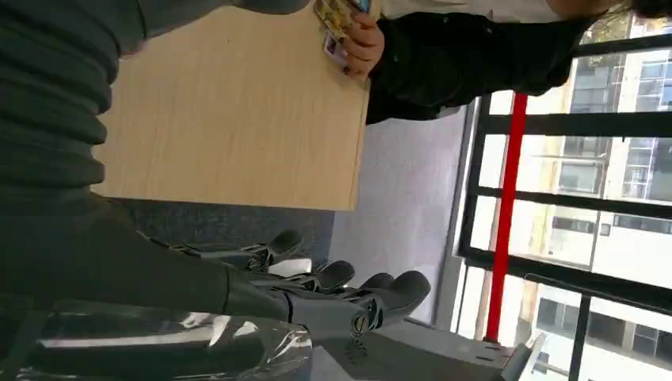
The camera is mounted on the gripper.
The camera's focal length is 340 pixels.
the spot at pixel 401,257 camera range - 2.55m
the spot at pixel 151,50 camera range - 0.36m
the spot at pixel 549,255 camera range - 2.90m
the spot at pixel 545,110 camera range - 2.94m
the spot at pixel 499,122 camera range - 3.12m
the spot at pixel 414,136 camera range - 2.46m
